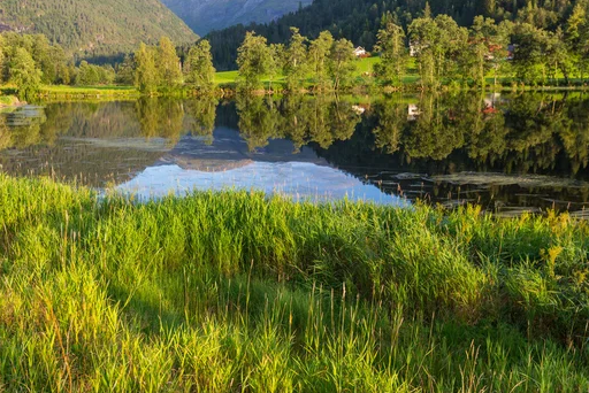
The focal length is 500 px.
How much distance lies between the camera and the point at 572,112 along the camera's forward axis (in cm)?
4281

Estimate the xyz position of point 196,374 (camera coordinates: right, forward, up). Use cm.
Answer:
(-85, 433, -153)

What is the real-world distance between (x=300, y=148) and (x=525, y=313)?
22.8m

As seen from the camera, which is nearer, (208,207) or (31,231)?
(31,231)

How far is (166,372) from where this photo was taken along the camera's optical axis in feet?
13.7

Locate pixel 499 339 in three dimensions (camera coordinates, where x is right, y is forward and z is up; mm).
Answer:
(2366, 5923, -1651)

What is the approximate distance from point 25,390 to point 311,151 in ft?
79.8

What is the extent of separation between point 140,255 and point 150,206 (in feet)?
8.42

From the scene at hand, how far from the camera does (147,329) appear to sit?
18.4 ft

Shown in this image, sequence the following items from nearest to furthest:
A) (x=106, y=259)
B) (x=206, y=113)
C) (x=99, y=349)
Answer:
(x=99, y=349), (x=106, y=259), (x=206, y=113)

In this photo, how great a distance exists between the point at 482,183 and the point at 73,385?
664 inches

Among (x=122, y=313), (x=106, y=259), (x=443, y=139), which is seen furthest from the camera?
(x=443, y=139)

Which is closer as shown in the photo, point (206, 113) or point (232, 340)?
point (232, 340)

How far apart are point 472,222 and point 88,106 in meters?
65.6

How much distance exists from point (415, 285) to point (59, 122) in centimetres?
4303

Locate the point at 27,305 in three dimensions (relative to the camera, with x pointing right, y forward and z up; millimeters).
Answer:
(-2831, 5269, -1150)

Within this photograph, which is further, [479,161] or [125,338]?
[479,161]

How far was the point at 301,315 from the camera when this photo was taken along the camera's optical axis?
6391 mm

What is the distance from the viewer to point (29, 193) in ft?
36.9

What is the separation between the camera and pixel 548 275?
6768 mm

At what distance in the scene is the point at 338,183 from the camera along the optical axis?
19.3 m

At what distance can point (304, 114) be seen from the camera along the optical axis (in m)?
49.7

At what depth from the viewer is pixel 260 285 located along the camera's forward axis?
7578 millimetres
